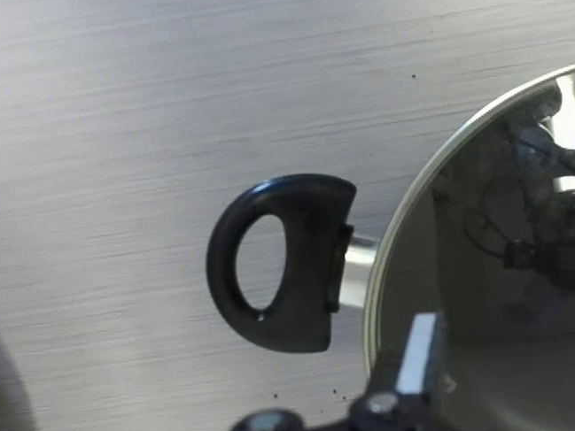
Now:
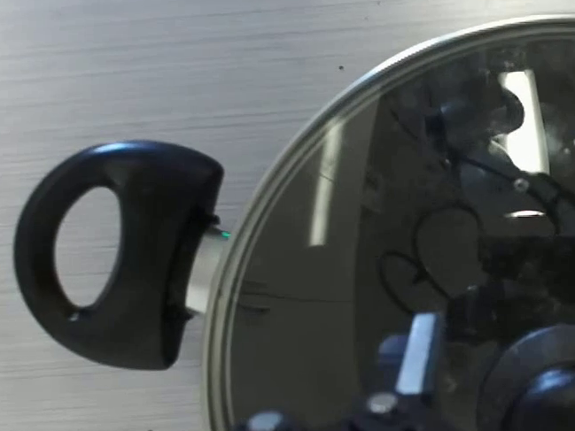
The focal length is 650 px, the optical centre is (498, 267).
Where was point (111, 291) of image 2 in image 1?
[282, 295]
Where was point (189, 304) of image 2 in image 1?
[341, 299]
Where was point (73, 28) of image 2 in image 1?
[176, 59]
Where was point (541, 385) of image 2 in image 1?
out of view
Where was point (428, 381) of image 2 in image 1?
on the gripper
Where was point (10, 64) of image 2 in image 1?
[123, 95]
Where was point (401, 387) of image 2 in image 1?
on the gripper
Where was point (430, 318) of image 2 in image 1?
on the gripper
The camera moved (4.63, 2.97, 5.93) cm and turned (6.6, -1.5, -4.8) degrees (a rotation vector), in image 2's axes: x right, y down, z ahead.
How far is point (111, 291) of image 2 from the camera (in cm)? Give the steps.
In image 1: (282, 295)
Lens distortion: small
With the camera's turn undone = (282, 295) rotated by (-6.6, 1.5, 4.8) degrees = (294, 352)
Disparity in x = 294 - 111 = 183 px
Pixels from centre = 294 - 498 = -204 px
Depth = (focal length × move right - pixels from centre × move ahead) / disparity = (650 × 4.63 - (-204) × 5.93) / 183 = (3009.5 - (-1209.72)) / 183 = 4219.22 / 183 = 23.1 cm
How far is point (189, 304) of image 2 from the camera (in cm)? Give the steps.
In image 1: (341, 299)
Lens distortion: small
With the camera's turn undone = (341, 299) rotated by (-6.6, 1.5, 4.8) degrees = (352, 362)
Disparity in x = 352 - 189 = 163 px
Pixels from centre = 352 - 498 = -146 px
Depth = (focal length × move right - pixels from centre × move ahead) / disparity = (650 × 4.63 - (-146) × 5.93) / 163 = (3009.5 - (-865.78)) / 163 = 3875.28 / 163 = 23.8 cm
